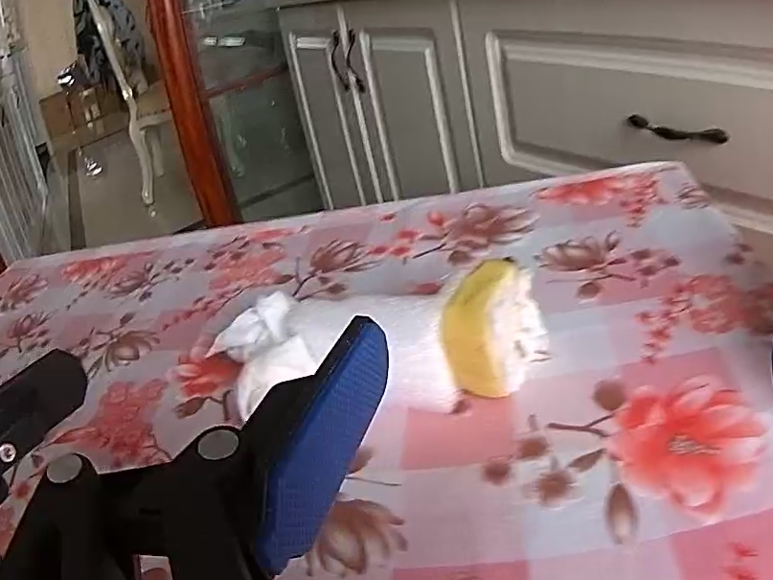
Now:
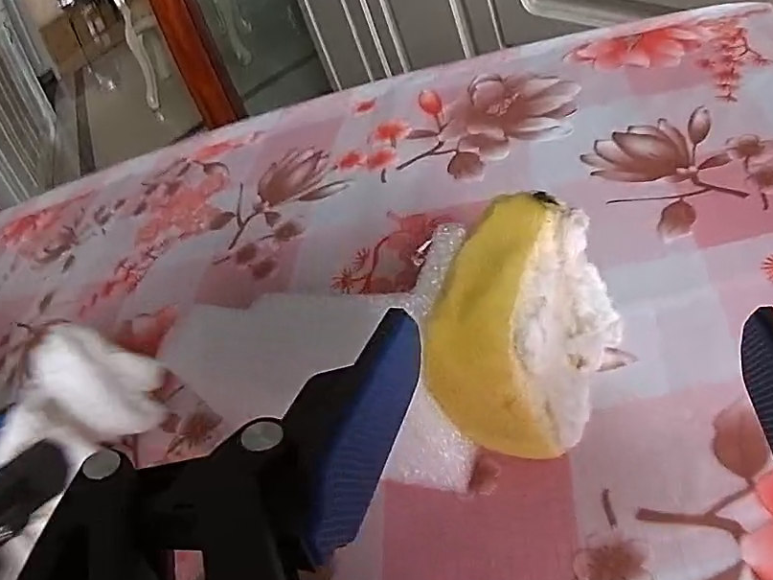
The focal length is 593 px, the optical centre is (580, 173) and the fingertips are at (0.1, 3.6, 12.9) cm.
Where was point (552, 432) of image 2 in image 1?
[503, 384]
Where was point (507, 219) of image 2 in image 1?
[488, 268]
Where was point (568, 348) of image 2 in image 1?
[516, 339]
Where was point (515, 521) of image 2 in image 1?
[479, 427]
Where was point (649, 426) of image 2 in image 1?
[560, 386]
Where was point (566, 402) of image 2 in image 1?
[512, 371]
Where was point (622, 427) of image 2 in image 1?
[544, 386]
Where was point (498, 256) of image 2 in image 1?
[483, 283]
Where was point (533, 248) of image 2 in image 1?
[501, 282]
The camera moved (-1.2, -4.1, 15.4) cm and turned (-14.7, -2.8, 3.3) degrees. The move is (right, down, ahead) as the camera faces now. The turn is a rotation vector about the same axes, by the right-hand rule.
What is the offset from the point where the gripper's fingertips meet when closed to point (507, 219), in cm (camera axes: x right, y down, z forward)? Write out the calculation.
Match in image 1: (488, 268)
Lens distortion: small
With the camera's turn undone = (488, 268) rotated by (14.7, 2.8, -3.3) degrees = (519, 119)
Disparity in y = 119 - 219 = -100 px
Pixels from centre = 119 - 173 = -54 px
Depth = (focal length * move down - pixels from centre * move ahead) / disparity = (593 * (-4.1) - (-54) * 15.4) / (-100) = (-2431.3 - (-831.6)) / (-100) = -1599.7 / (-100) = 16.0 cm
Right of the camera = (x - centre x) * depth / focal length = (507 - 580) * 16.0 / 593 = -2.0 cm
Down from the camera = (y - centre y) * depth / focal length = (219 - 173) * 16.0 / 593 = 1.2 cm
Offset = (right, down, depth) - fingertips = (-2.0, 1.2, 16.0) - (0.1, 3.6, 12.9) = (-2.1, -2.4, 3.1) cm
Between the fingers? no
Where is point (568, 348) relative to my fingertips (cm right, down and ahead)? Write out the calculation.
Match in image 1: (516, 339)
Lens distortion: small
With the camera's turn undone = (516, 339) rotated by (14.7, 2.8, -3.3) degrees = (552, 185)
Disparity in y = 185 - 348 = -163 px
Pixels from centre = 185 - 173 = 12 px
Depth = (focal length * move down - pixels from centre * move ahead) / disparity = (593 * (-4.1) - 12 * 15.4) / (-163) = (-2431.3 - 184.8) / (-163) = -2616.1 / (-163) = 16.0 cm
Right of the camera ≈ -0.4 cm
Down from the camera ≈ 4.9 cm
Offset = (right, down, depth) - fingertips = (-0.4, 4.9, 16.0) - (0.1, 3.6, 12.9) = (-0.5, 1.3, 3.1) cm
Between the fingers? no
